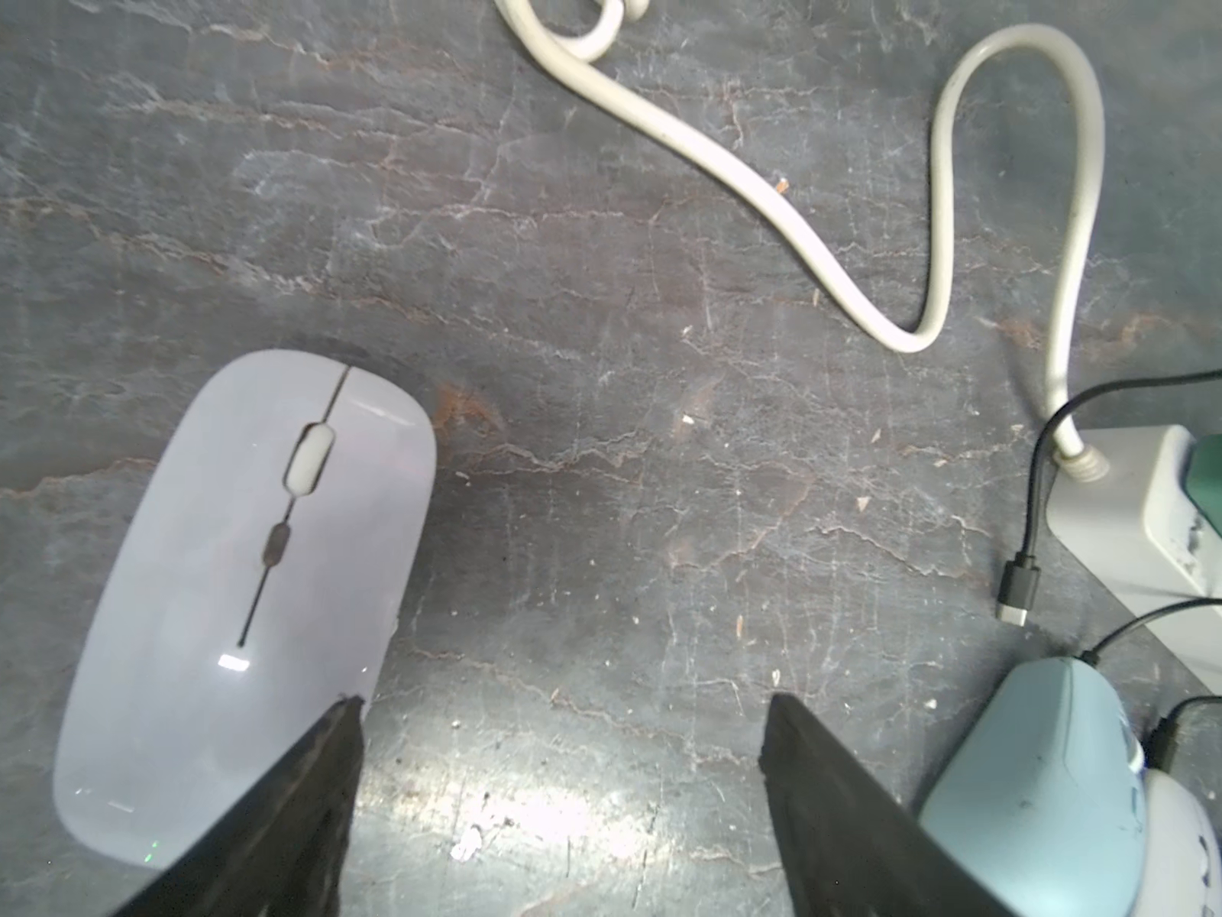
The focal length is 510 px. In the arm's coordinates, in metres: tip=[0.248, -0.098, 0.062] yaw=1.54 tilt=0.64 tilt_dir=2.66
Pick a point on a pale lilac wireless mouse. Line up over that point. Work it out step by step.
Pale lilac wireless mouse: pixel (250, 586)
Spot straight below the gripper: (502, 655)
Offset right in the image ≈ -0.058 m
Offset up in the image ≈ 0.023 m
Image right, in the arm's axes = (cos(yaw), sin(yaw)) = (cos(1.54), sin(1.54)) = (0.031, 1.000)
Image up, in the arm's axes = (-sin(yaw), cos(yaw)) = (-1.000, 0.031)
Move = offset right × image right + offset up × image up = -0.058 × (0.031, 1.000) + 0.023 × (-1.000, 0.031) = (-0.025, -0.057) m
Target = tip + move = (0.248, -0.098) + (-0.025, -0.057) = (0.223, -0.155) m
Length of the move = √((-0.025)² + (-0.057)²) = 0.062 m
Lined up already (within 0.02 m)? 0.062 ≥ 0.02, so no
